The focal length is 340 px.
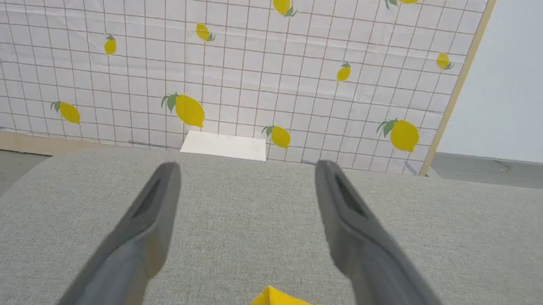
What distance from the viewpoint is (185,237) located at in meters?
0.29

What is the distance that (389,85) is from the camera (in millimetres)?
901

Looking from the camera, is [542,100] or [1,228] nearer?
[1,228]

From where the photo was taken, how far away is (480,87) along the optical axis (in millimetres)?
1106

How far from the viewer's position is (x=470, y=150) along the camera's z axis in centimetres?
121.9

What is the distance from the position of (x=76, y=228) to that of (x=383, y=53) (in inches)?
31.23

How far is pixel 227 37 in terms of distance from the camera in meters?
0.82

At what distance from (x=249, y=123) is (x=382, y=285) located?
0.88 m

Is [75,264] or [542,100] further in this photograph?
[542,100]

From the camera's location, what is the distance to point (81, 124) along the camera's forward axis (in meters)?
0.93

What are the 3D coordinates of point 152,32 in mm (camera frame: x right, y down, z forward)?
(-294, -299, 808)

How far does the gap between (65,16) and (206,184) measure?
0.70 metres

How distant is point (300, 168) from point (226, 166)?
9.6 centimetres

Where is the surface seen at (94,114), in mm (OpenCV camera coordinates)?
(-503, -109, 913)

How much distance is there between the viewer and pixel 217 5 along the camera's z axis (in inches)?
30.89

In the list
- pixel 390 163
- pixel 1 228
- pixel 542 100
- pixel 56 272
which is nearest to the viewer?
pixel 56 272

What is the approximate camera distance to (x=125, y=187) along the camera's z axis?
1.147 feet

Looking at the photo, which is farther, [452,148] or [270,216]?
[452,148]

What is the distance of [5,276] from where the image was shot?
0.24m

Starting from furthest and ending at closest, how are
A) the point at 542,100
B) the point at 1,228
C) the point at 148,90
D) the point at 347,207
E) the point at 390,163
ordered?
the point at 542,100, the point at 390,163, the point at 148,90, the point at 1,228, the point at 347,207

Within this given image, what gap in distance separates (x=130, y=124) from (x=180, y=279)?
2.550ft

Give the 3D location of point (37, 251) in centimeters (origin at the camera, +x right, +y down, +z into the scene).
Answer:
(-19.5, 8.4, 26.3)

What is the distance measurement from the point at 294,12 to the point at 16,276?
2.465 ft
